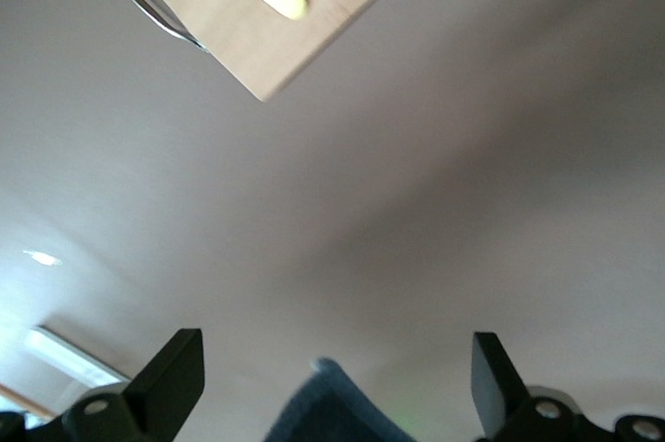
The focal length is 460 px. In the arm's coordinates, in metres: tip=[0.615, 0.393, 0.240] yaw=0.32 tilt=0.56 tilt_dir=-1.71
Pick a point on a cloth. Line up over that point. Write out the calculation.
Cloth: at (334, 421)
Spot straight below the gripper: (437, 77)
Offset right in the image ≈ 0.005 m, after correcting for the viewing angle (in raw pixels, the point is left of the landing spot)
Offset up in the image ≈ -0.008 m
Image right, in the arm's axes = (cos(yaw), sin(yaw)) = (cos(0.32), sin(0.32)) = (0.949, 0.315)
Image up, in the arm's axes = (-sin(yaw), cos(yaw)) = (-0.315, 0.949)
Move = offset right × image right + offset up × image up = 0.005 × (0.949, 0.315) + (-0.008) × (-0.315, 0.949) = (0.007, -0.006) m
Target = tip + move = (0.615, 0.393) + (0.007, -0.006) = (0.622, 0.387) m
Distance to move = √(0.007² + (-0.006)²) = 0.009 m
Lined up before moving (within 0.02 m)? 0.009 < 0.02, so yes
